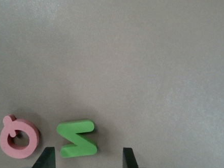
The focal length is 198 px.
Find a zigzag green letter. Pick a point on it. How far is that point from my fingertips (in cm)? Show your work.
Where the fingertips would meet: pixel (88, 164), depth ≈ 16.4 cm
Zigzag green letter: pixel (77, 138), depth ≈ 16.5 cm
Ahead = object depth - fingertip depth = 16.5 - 16.4 = 0.1 cm
Right of the fingertips ≈ -0.9 cm
Down from the fingertips ≈ -2.1 cm
Distance = sqrt(ahead^2 + right^2 + down^2) = sqrt(0.1^2 + (-0.9)^2 + (-2.1)^2) = 2.3 cm
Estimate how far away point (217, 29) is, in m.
0.168
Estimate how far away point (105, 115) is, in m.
0.173
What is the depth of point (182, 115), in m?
0.174
